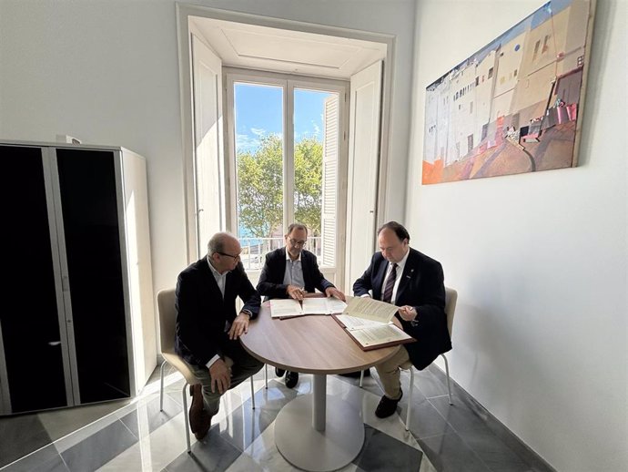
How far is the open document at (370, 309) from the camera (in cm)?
150.6
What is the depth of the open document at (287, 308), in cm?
169.8
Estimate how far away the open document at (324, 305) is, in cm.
174.2
